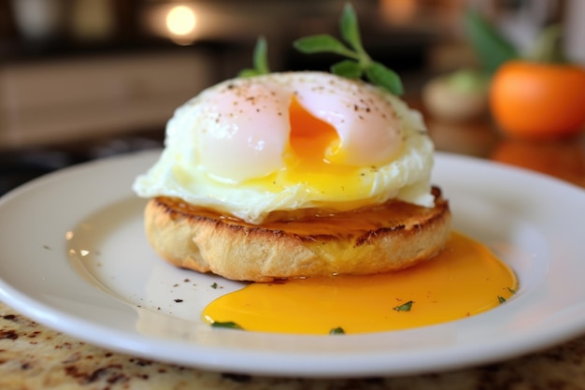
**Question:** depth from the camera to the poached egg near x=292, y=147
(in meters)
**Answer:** About 0.30 meters.

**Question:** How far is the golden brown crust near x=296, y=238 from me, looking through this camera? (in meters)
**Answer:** 0.28 meters or so.

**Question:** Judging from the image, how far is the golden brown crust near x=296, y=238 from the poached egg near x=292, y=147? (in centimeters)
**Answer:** roughly 3 centimeters

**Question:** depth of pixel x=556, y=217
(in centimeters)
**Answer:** Around 32 centimeters.

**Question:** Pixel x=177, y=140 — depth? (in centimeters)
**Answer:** The depth is 32 centimeters.

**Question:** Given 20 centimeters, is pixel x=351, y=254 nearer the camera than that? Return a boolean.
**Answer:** False

